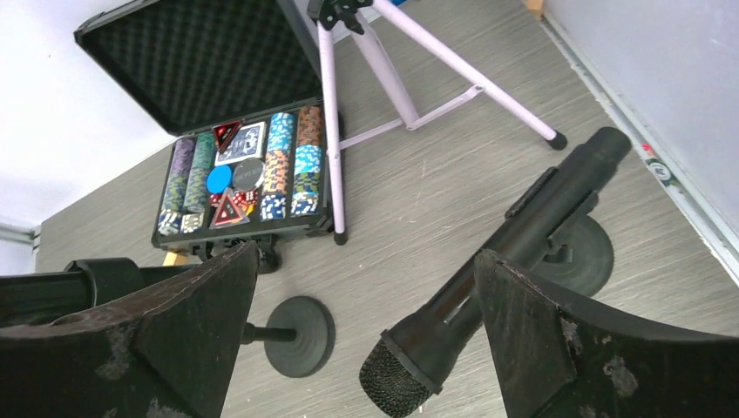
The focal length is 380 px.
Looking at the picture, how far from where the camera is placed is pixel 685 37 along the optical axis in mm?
353

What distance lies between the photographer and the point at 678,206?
412mm

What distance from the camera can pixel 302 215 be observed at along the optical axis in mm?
520

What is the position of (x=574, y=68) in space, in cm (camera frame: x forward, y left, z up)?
(50.3, -27.3, 19.1)

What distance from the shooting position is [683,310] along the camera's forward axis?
15.00 inches

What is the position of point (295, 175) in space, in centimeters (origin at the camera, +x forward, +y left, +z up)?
(53.9, 10.8, 5.0)

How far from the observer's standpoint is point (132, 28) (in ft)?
1.750

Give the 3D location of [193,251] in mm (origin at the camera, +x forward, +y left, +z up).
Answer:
(595, 282, -65)

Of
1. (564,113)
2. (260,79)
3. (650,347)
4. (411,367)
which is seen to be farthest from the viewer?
(260,79)

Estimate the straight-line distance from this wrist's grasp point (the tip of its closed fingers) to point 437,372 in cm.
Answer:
10.9

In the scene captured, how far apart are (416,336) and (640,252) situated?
1.083 ft

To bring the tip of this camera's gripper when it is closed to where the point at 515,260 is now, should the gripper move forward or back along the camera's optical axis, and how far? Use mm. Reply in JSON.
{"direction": "forward", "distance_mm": 85}

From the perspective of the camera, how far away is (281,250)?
0.591m

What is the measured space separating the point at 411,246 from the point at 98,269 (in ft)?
1.146

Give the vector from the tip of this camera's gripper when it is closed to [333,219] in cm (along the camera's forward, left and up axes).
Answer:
(38.1, 5.1, 0.3)

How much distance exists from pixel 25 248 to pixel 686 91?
4.211ft

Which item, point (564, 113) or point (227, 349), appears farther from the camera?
point (564, 113)

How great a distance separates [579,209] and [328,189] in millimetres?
357

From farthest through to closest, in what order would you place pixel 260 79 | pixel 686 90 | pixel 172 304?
pixel 260 79, pixel 686 90, pixel 172 304

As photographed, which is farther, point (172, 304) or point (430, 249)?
point (430, 249)

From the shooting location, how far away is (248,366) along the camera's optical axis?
0.551 metres

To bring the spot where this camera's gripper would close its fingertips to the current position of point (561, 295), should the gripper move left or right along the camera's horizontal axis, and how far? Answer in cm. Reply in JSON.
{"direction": "right", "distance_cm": 5.0}

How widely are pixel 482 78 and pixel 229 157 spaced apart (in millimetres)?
415

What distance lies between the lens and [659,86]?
415mm

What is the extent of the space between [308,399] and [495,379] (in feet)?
0.802

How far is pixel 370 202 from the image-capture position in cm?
55.7
